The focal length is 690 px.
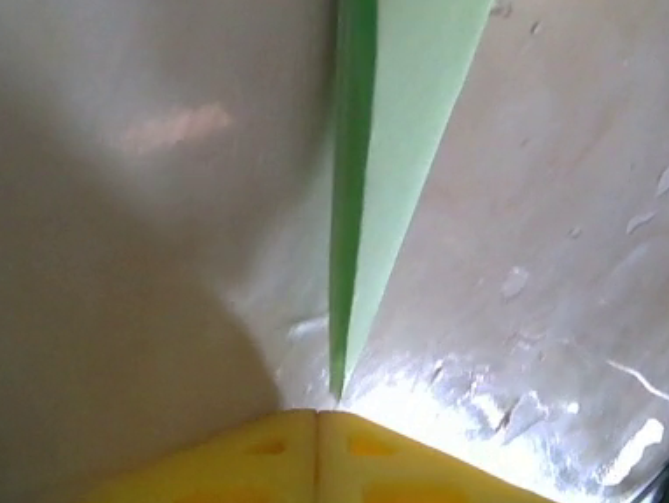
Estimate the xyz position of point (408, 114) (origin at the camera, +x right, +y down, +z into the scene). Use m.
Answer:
(0.008, -0.015, 0.077)

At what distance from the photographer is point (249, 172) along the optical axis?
0.069 m

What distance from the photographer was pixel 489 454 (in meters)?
0.146

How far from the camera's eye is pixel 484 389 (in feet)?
0.426

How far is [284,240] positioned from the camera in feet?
0.253

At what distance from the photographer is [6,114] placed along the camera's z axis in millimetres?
51

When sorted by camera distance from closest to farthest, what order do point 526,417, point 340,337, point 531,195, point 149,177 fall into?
point 149,177 < point 340,337 < point 531,195 < point 526,417

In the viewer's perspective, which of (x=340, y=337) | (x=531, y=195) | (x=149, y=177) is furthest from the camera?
(x=531, y=195)

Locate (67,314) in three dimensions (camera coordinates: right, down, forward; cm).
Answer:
(-2.5, 0.6, 6.3)

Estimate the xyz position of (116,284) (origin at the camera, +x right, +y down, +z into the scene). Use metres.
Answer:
(-0.021, 0.003, 0.065)

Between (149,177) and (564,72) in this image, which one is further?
(564,72)

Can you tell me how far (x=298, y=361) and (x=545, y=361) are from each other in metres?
0.072

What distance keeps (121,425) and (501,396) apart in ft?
0.273

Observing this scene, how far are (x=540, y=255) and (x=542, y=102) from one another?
0.031 meters

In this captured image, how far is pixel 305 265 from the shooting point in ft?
0.266

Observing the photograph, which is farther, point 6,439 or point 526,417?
point 526,417

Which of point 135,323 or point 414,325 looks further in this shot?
point 414,325

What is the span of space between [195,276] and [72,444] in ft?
0.070

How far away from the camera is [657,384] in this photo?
20.7 cm

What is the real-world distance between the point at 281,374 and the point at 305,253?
17 millimetres

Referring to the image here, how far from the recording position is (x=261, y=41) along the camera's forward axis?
0.204 feet

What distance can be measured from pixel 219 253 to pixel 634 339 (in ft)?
0.441

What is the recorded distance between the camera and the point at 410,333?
0.104 meters
